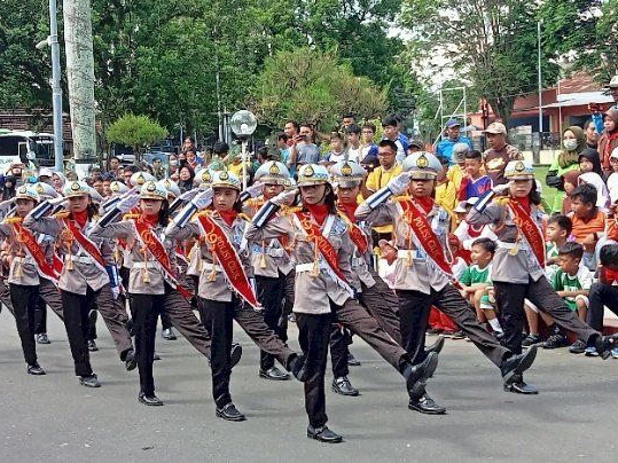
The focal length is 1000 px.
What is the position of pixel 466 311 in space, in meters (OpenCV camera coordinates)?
(1.25, 0.63, 7.96)

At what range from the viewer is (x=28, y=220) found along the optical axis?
9.11 m

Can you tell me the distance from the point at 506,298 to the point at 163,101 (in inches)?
1046

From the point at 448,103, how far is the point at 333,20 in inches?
295

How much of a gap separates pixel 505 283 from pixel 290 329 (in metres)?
4.10

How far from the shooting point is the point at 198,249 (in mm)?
8174

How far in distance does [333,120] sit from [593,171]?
17.6 m

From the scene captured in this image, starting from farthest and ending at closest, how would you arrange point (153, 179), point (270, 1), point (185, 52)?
point (270, 1)
point (185, 52)
point (153, 179)

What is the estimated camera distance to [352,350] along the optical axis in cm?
1053

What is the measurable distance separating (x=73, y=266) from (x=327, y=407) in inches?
108

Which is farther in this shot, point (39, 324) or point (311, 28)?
point (311, 28)

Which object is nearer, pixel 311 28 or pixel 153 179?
pixel 153 179

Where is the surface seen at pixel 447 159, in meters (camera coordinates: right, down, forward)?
(1.89, -0.98, 13.64)

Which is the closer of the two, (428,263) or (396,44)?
(428,263)

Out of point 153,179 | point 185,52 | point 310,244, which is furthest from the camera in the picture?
point 185,52

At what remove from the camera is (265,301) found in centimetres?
948

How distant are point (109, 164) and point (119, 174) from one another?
1168cm

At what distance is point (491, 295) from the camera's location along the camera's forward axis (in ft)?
35.0

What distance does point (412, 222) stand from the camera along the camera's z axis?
7948 mm

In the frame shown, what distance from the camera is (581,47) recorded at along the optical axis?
147 feet

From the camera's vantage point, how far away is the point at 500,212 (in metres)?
8.44

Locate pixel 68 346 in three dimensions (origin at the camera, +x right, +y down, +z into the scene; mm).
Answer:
(-2730, 1307, 11192)

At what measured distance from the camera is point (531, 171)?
8.60 meters
